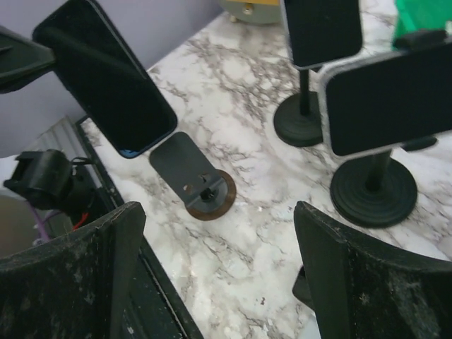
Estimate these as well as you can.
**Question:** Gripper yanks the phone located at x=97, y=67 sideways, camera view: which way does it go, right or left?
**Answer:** right

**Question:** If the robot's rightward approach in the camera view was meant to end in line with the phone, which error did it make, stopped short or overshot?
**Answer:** overshot

